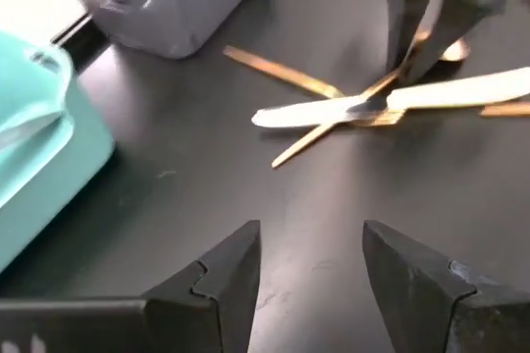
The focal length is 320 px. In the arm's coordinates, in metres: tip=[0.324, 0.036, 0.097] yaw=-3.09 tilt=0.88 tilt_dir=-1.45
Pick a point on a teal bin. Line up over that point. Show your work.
Teal bin: at (68, 155)
Where the gripper would land: (315, 293)
Gap right in the picture ≈ -0.159 m
Gap up in the picture ≈ 0.081 m
Picture right, in the arm's axes = (cos(yaw), sin(yaw)) = (cos(-3.09), sin(-3.09)) = (-0.999, -0.052)
Picture up, in the arm's axes = (-sin(yaw), cos(yaw)) = (0.052, -0.999)
Move = gap right · picture right + gap up · picture up = -0.159 · (-0.999, -0.052) + 0.081 · (0.052, -0.999) = (0.163, -0.073) m
Target = tip + move = (0.324, 0.036) + (0.163, -0.073) = (0.487, -0.037) m
Distance to move = √(0.163² + (-0.073)²) = 0.179 m
Lined up before the move (within 0.02 m)? 0.179 ≥ 0.02, so no
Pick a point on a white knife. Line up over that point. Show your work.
White knife: at (491, 88)
Where the gripper would land: (315, 293)
Gap right in the picture ≈ 0.143 m
Gap up in the picture ≈ 0.143 m
Picture right, in the arm's axes = (cos(yaw), sin(yaw)) = (cos(-3.09), sin(-3.09)) = (-0.999, -0.052)
Picture up, in the arm's axes = (-sin(yaw), cos(yaw)) = (0.052, -0.999)
Move = gap right · picture right + gap up · picture up = 0.143 · (-0.999, -0.052) + 0.143 · (0.052, -0.999) = (-0.135, -0.150) m
Target = tip + move = (0.324, 0.036) + (-0.135, -0.150) = (0.189, -0.114) m
Distance to move = √((-0.135)² + (-0.150)²) = 0.202 m
Lined up before the move (within 0.02 m)? 0.202 ≥ 0.02, so no
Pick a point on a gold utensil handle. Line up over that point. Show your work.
Gold utensil handle: at (248, 59)
Where the gripper would land: (315, 293)
Gap right in the picture ≈ -0.052 m
Gap up in the picture ≈ 0.215 m
Picture right, in the arm's axes = (cos(yaw), sin(yaw)) = (cos(-3.09), sin(-3.09)) = (-0.999, -0.052)
Picture up, in the arm's axes = (-sin(yaw), cos(yaw)) = (0.052, -0.999)
Move = gap right · picture right + gap up · picture up = -0.052 · (-0.999, -0.052) + 0.215 · (0.052, -0.999) = (0.063, -0.212) m
Target = tip + move = (0.324, 0.036) + (0.063, -0.212) = (0.387, -0.176) m
Distance to move = √(0.063² + (-0.212)²) = 0.221 m
Lined up before the move (within 0.02 m)? 0.221 ≥ 0.02, so no
